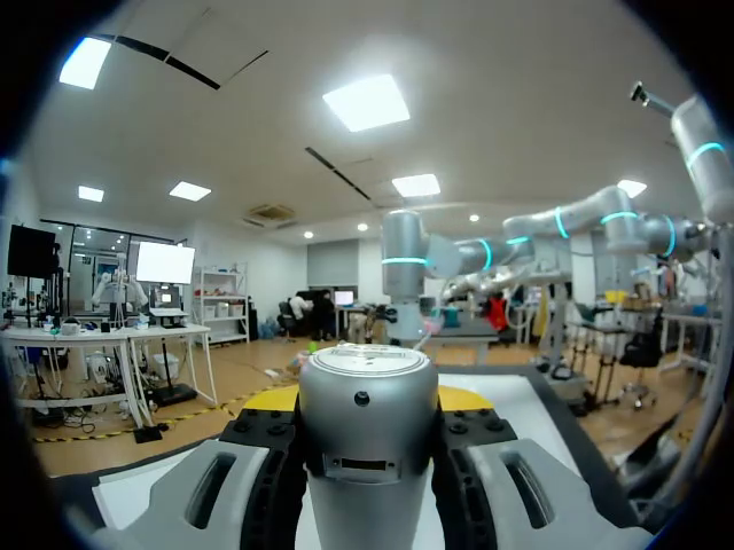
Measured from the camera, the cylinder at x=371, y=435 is 0.07 meters away.
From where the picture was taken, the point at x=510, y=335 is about 4.43 meters away.
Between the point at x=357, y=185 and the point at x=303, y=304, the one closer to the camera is the point at x=357, y=185.
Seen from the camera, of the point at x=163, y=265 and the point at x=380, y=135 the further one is the point at x=380, y=135.
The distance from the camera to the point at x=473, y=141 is 2.15 meters.
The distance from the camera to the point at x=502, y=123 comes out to 1.74 meters.
